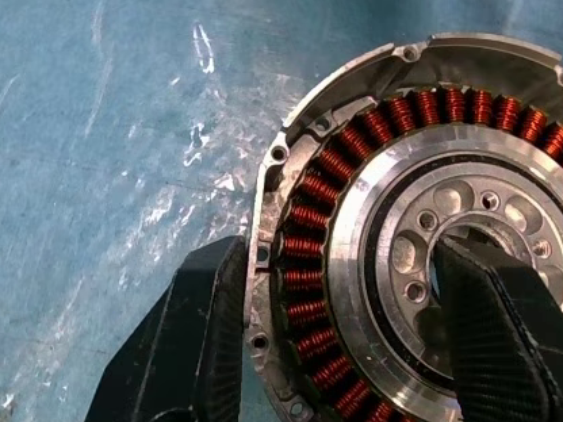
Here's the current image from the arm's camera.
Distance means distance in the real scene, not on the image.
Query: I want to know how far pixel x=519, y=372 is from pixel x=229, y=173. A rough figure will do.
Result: 7 centimetres.
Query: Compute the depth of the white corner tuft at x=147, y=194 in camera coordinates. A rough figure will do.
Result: I can't find the white corner tuft in this picture.
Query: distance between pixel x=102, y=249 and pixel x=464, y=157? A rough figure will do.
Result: 8 centimetres.
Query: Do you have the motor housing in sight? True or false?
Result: True.
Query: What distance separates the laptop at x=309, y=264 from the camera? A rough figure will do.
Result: I can't spot any laptop.
